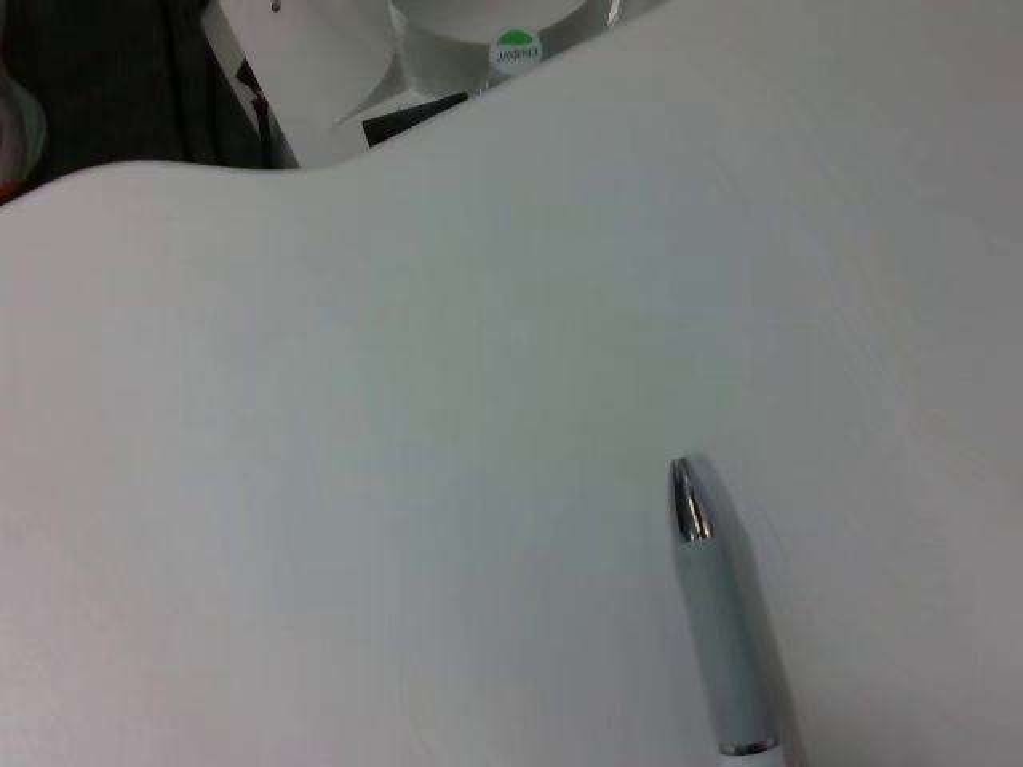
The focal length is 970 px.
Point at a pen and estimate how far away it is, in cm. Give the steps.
Position in the image: (726, 654)
Edge pixels: (690, 622), (741, 610)
Apparent size = sqrt((741 - 690)**2 + (622 - 610)**2) = 52 px
Physical size ~ 1.0 cm
Depth = focal length * physical size / apparent size = 970 * 1.0 / 52 = 18.7 cm
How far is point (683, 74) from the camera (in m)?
0.210
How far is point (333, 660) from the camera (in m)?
0.196
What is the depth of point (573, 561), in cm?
19.7
